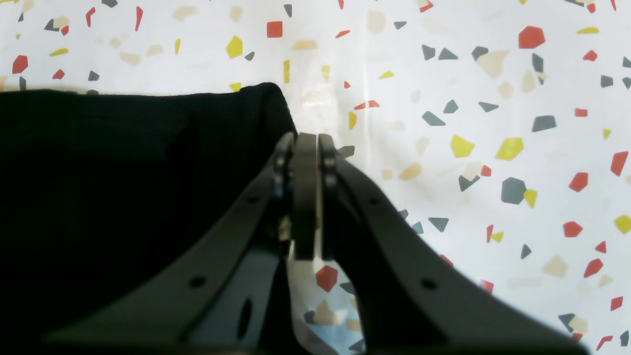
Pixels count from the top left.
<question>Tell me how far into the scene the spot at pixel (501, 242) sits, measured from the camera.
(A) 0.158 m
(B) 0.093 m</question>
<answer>(A)</answer>
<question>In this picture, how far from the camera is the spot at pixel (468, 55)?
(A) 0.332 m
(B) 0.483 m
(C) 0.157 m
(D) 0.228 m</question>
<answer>(C)</answer>
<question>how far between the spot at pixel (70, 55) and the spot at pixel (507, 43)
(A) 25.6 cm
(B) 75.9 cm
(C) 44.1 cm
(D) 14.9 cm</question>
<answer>(A)</answer>
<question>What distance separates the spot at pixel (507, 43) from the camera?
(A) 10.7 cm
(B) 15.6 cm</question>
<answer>(B)</answer>
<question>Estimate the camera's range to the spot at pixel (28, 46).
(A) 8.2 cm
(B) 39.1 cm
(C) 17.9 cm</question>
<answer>(C)</answer>
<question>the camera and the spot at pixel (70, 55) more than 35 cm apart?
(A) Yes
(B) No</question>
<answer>(B)</answer>
